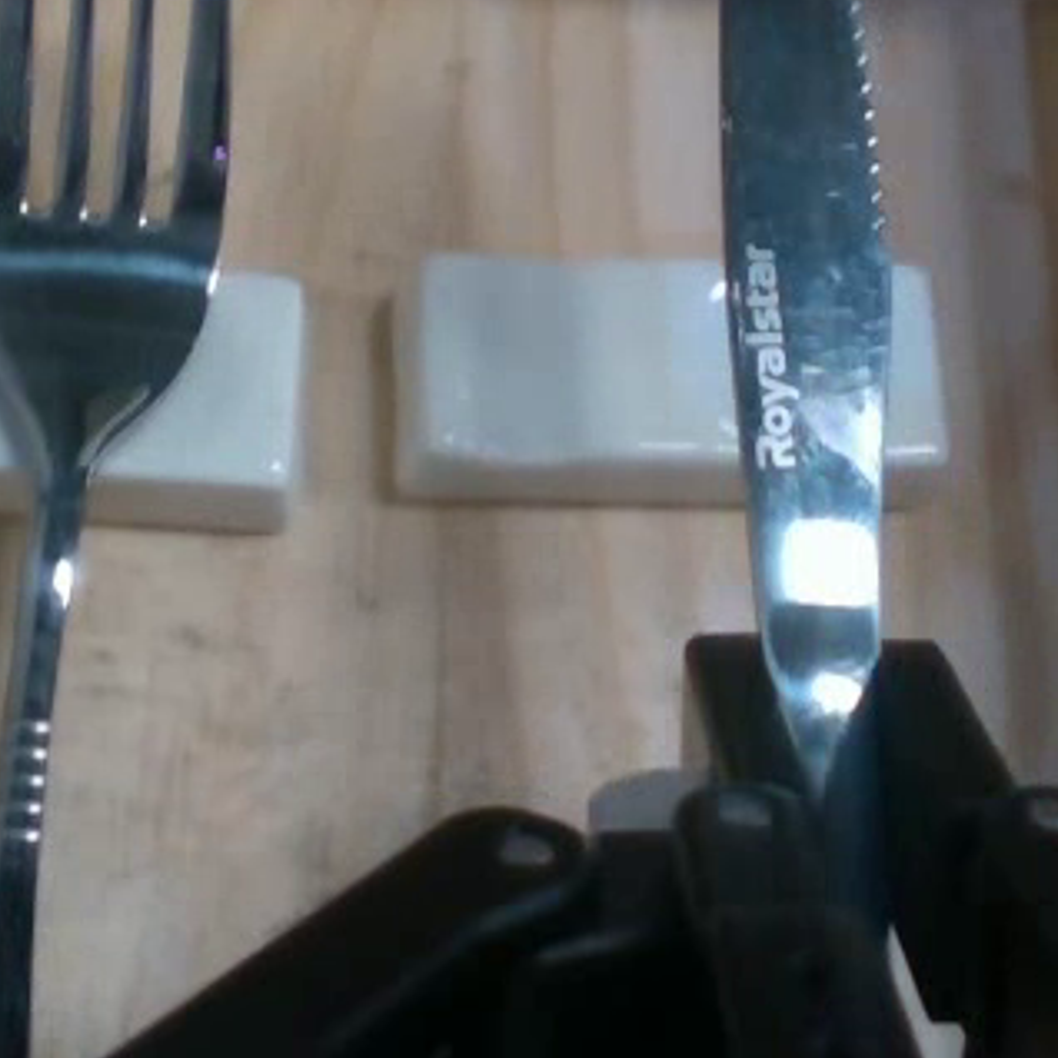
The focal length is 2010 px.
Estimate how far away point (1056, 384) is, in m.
0.294
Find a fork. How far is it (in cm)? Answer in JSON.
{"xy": [74, 394], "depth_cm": 25.2}
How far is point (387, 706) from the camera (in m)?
0.263
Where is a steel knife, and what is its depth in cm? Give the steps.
Location: (793, 294)
Edges: (727, 224), (883, 218)
Apparent span = sqrt((883 - 727)**2 + (224 - 218)**2) = 156 px
Actual span ~ 1.4 cm
Depth = focal length * actual span / apparent span = 2010 * 1.4 / 156 = 18.0 cm
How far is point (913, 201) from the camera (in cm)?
30.3
